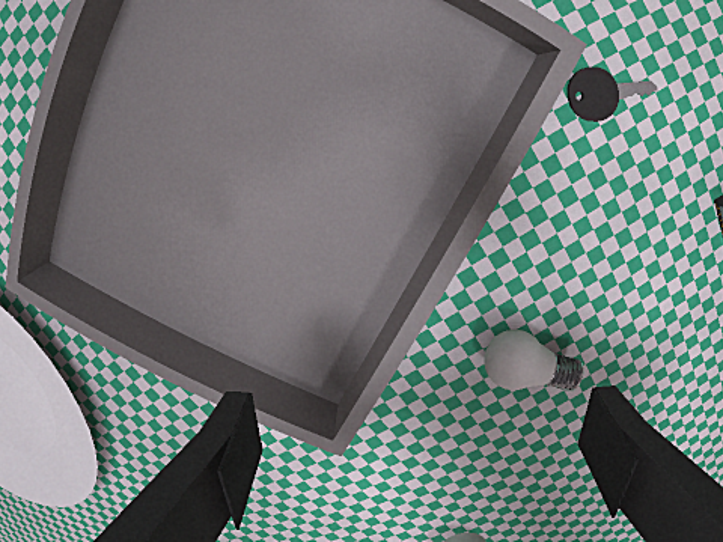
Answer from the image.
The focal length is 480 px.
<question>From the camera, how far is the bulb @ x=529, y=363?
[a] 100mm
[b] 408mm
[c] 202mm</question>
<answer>[c] 202mm</answer>
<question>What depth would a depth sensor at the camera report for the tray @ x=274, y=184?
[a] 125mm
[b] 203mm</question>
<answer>[b] 203mm</answer>
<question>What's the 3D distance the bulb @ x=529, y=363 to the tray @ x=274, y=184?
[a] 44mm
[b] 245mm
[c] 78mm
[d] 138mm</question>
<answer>[d] 138mm</answer>
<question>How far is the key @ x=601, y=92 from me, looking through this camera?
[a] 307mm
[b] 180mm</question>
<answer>[b] 180mm</answer>
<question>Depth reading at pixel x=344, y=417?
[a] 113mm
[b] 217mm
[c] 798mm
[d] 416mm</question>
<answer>[b] 217mm</answer>
